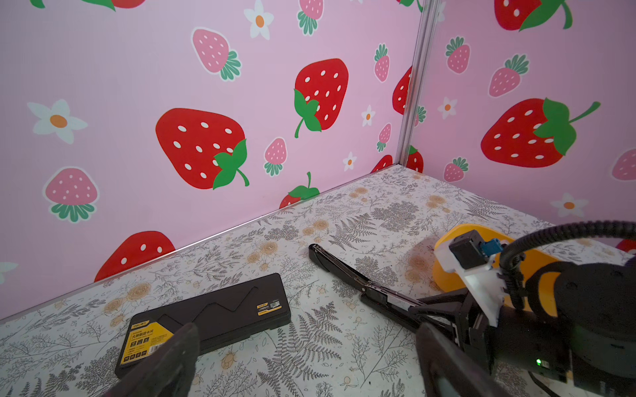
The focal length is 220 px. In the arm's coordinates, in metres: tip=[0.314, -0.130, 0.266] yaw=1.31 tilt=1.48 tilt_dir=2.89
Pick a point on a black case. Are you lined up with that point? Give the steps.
Black case: at (224, 312)
Where the gripper would land if lowered vertically: below the picture
Gap right in the picture ≈ -0.154 m
Gap up in the picture ≈ 0.175 m
Picture right, in the arm's axes = (cos(yaw), sin(yaw)) = (cos(1.31), sin(1.31)) = (0.258, 0.966)
Picture up, in the arm's axes = (-sin(yaw), cos(yaw)) = (-0.966, 0.258)
Move = gap right × picture right + gap up × picture up = -0.154 × (0.258, 0.966) + 0.175 × (-0.966, 0.258) = (-0.209, -0.104) m
Target = tip + move = (0.314, -0.130) + (-0.209, -0.104) = (0.105, -0.234) m
Length of the move = √((-0.209)² + (-0.104)²) = 0.233 m
Lined up (within 0.02 m)? 0.233 ≥ 0.02, so no
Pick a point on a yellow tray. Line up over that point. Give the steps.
Yellow tray: at (449, 282)
Where the gripper would land if lowered vertically: below the picture
Gap right in the picture ≈ 0.230 m
Gap up in the picture ≈ 0.208 m
Picture right, in the arm's axes = (cos(yaw), sin(yaw)) = (cos(1.31), sin(1.31)) = (0.258, 0.966)
Picture up, in the arm's axes = (-sin(yaw), cos(yaw)) = (-0.966, 0.258)
Move = gap right × picture right + gap up × picture up = 0.230 × (0.258, 0.966) + 0.208 × (-0.966, 0.258) = (-0.142, 0.276) m
Target = tip + move = (0.314, -0.130) + (-0.142, 0.276) = (0.172, 0.146) m
Length of the move = √((-0.142)² + 0.276²) = 0.310 m
Lined up to begin with (within 0.02 m)? 0.310 ≥ 0.02, so no
